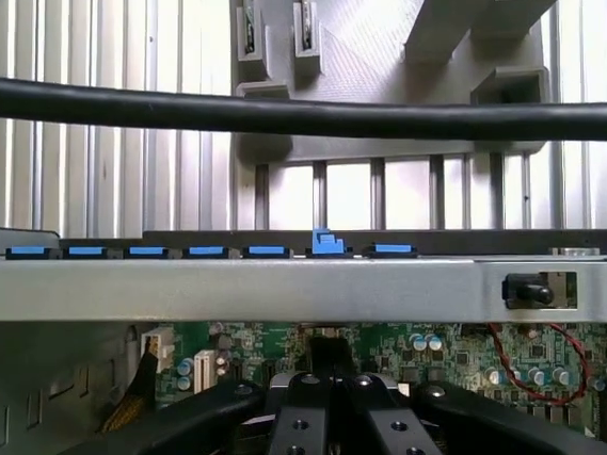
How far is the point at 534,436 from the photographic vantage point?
0.279 ft

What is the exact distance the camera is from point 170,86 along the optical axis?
0.298m

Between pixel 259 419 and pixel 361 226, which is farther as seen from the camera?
pixel 361 226

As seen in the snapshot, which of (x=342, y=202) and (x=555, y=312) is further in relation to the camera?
(x=342, y=202)

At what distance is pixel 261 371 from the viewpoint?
26.1cm

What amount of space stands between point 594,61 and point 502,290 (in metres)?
0.262

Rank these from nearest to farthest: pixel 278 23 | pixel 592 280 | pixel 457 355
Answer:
pixel 592 280
pixel 457 355
pixel 278 23

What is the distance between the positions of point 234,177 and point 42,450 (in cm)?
19.0

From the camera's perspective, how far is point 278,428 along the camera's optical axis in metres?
0.086

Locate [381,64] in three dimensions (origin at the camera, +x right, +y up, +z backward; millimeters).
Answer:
(52, 109, -285)

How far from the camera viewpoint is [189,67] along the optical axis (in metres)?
0.298

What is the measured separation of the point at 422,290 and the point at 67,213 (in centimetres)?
27.1

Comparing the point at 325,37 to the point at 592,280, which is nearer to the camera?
the point at 592,280

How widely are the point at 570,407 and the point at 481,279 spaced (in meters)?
0.205

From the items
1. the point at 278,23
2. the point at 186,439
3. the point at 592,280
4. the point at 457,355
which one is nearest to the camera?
the point at 186,439

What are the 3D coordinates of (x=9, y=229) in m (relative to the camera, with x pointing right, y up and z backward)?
(-0.170, -0.001, -0.236)

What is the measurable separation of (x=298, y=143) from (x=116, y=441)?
232 mm

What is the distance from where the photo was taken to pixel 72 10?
12.02 inches

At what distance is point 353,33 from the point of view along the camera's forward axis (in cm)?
28.8

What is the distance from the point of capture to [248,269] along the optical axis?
0.372 feet

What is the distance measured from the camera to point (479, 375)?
25.8 cm

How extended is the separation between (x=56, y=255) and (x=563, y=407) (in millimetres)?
287

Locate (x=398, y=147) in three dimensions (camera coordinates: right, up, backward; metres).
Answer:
(0.064, 0.054, -0.288)
